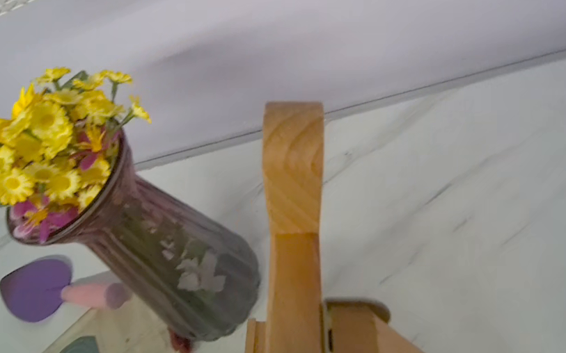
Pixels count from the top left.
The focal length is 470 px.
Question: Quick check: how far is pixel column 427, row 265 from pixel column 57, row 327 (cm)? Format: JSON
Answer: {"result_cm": 41.8}

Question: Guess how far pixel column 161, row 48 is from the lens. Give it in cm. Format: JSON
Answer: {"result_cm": 50.4}

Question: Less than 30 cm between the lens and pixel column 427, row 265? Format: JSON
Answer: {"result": false}

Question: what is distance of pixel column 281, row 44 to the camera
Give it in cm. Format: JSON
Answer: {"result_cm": 49.1}

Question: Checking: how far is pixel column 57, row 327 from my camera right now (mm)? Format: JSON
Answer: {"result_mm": 553}

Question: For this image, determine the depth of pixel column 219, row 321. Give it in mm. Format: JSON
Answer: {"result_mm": 433}

